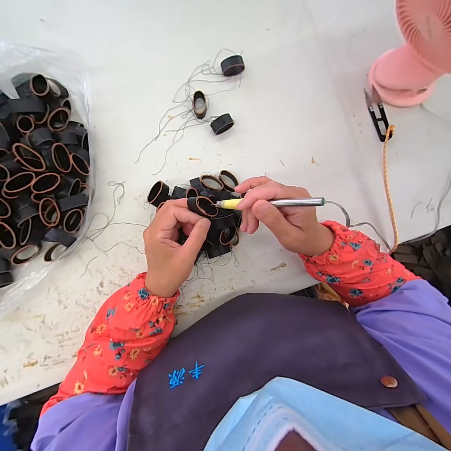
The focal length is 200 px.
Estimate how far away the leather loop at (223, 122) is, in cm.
34.3
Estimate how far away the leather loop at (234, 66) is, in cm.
35.1
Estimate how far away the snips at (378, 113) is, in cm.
35.5
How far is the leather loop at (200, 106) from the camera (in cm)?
34.7
